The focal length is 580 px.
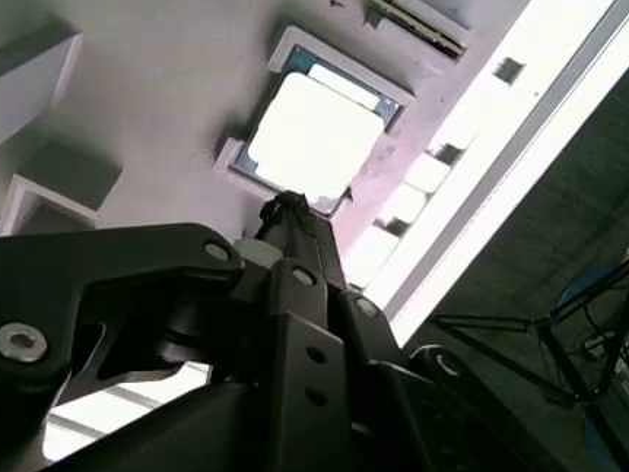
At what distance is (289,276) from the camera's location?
12.2 cm

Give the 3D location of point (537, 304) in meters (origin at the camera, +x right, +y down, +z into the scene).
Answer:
(0.493, 0.154, 1.329)

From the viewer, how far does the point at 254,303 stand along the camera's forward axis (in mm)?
115

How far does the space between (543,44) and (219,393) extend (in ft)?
0.68

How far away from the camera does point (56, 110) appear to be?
0.23 m

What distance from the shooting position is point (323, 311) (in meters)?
0.12

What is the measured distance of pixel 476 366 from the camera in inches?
54.44

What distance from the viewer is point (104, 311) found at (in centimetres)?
9.5

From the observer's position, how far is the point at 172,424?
76 mm

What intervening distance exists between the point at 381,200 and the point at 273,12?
3.56 inches

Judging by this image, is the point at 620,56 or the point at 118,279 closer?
the point at 118,279

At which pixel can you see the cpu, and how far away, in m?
(318, 132), 0.227 m

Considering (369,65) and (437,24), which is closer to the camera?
(437,24)

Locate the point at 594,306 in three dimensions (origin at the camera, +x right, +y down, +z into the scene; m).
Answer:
(0.576, 0.147, 1.243)

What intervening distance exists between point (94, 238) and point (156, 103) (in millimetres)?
146

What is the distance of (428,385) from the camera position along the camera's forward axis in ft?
0.34

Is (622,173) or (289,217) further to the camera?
(622,173)

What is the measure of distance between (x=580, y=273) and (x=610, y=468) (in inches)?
25.54
